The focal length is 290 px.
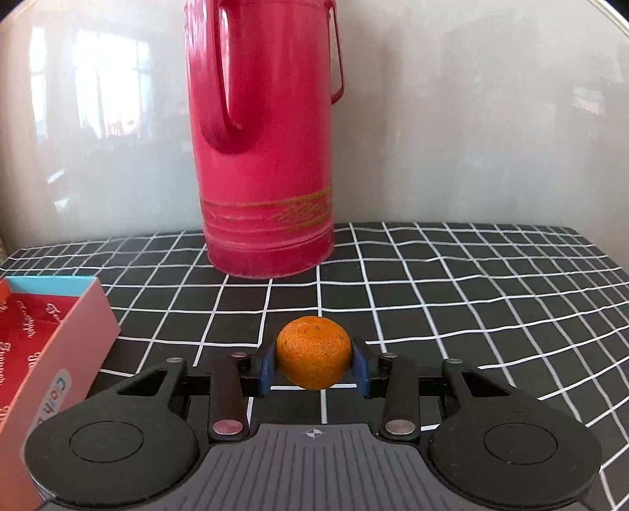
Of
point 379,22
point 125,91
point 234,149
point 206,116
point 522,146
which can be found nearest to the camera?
point 206,116

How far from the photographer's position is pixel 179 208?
0.397 metres

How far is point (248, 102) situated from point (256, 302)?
169 mm

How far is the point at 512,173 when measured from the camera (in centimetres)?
37.3

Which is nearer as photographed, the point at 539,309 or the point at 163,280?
the point at 539,309

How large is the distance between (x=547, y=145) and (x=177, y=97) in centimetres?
57.7

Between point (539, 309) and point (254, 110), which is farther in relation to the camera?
point (539, 309)

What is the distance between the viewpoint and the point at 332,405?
0.168 m

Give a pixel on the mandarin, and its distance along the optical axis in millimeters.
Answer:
[313,353], 111 millimeters

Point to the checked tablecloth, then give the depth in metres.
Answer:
[472, 299], 0.251 metres

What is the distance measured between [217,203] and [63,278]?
162mm

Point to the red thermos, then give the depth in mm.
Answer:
(267, 157), 232 mm

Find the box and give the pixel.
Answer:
(59,334)

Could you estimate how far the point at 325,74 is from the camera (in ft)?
0.735

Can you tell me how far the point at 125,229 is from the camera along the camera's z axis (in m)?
0.409

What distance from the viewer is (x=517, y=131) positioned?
0.336 meters

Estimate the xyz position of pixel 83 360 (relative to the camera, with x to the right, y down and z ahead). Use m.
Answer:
(-0.168, 0.065, 0.159)

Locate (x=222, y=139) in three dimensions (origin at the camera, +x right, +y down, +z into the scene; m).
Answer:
(-0.071, -0.102, 0.204)

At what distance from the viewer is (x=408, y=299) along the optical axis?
0.835ft

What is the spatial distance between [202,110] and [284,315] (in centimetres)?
17.5

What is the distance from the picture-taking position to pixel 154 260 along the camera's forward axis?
0.321 metres
